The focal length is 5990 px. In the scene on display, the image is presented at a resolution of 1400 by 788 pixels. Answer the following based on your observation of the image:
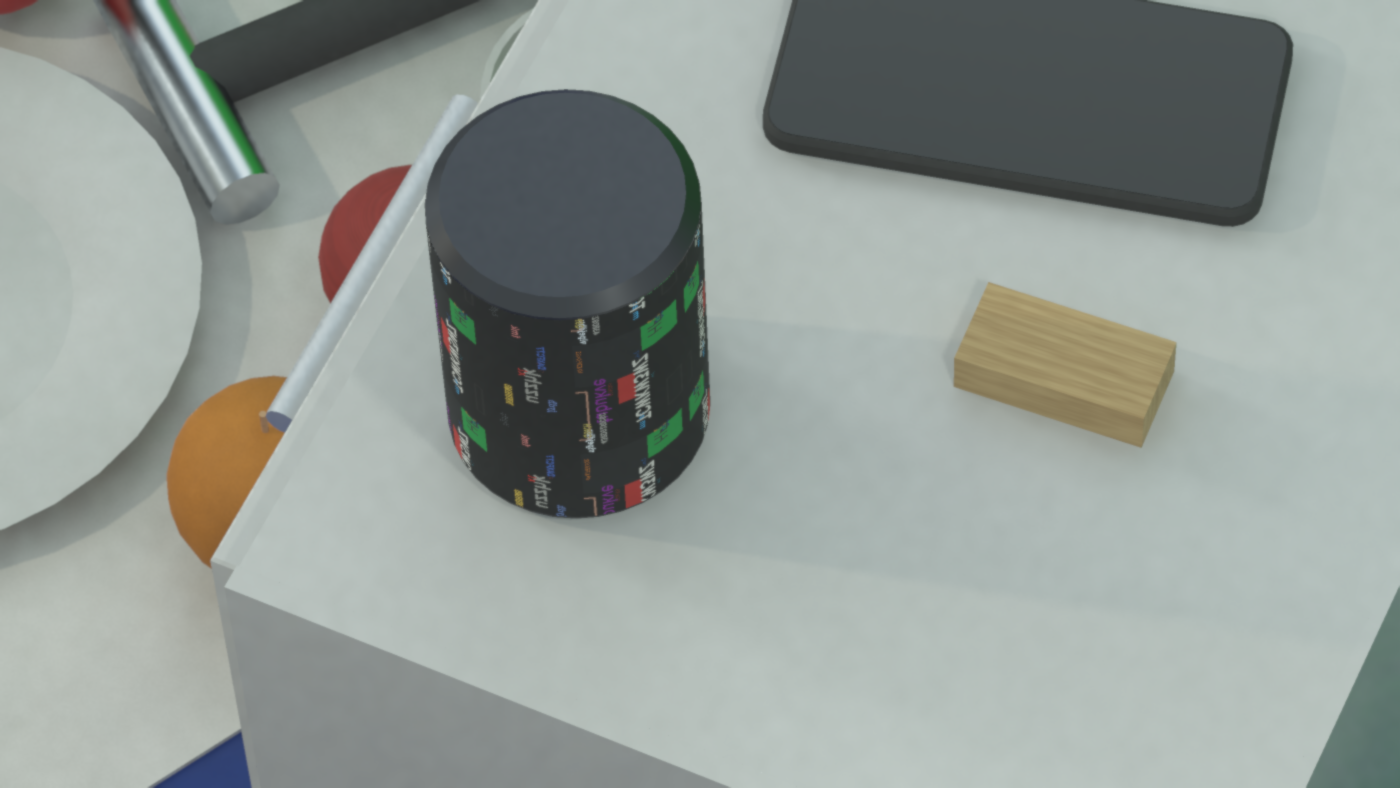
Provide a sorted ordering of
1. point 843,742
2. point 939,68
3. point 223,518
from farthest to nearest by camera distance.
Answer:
point 223,518 → point 939,68 → point 843,742

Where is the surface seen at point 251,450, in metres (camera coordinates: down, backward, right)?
(0.019, -2.007, -0.150)

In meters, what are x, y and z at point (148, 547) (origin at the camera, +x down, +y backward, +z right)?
(0.053, -2.065, -0.190)

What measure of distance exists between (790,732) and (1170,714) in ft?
0.340

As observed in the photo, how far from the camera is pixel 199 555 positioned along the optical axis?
6.654 ft

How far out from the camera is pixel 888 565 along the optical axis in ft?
5.445

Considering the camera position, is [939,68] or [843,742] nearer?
[843,742]

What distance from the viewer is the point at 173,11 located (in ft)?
7.081

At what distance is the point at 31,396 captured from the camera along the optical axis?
2095 millimetres

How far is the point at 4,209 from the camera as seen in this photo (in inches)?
84.16

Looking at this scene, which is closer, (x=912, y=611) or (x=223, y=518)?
(x=912, y=611)

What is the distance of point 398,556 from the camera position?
1665 millimetres

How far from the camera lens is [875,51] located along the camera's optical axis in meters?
1.743

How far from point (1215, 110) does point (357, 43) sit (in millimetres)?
512

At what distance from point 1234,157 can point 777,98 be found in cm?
13.3

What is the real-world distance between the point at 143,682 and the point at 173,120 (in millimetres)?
219

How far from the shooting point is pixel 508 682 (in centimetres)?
164.2
